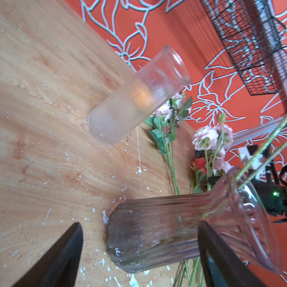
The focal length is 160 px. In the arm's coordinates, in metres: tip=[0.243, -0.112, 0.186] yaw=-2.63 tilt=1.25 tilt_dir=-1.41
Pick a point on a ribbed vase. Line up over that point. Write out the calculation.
Ribbed vase: at (166, 236)
Where the gripper would land: (32, 250)
Gap right in the image ≈ 0.113 m
Gap up in the image ≈ 0.013 m
Image right, in the arm's axes = (cos(yaw), sin(yaw)) = (cos(-2.63), sin(-2.63)) = (-0.872, -0.490)
Image up, in the arm's axes = (-sin(yaw), cos(yaw)) = (0.490, -0.872)
Move = gap right · image right + gap up · image up = 0.113 · (-0.872, -0.490) + 0.013 · (0.490, -0.872) = (-0.092, -0.067) m
Goal = tip + move = (0.243, -0.112) + (-0.092, -0.067) = (0.151, -0.179) m
Distance to move = √((-0.092)² + (-0.067)²) = 0.114 m
Lined up before moving (within 0.02 m)? 0.114 ≥ 0.02, so no
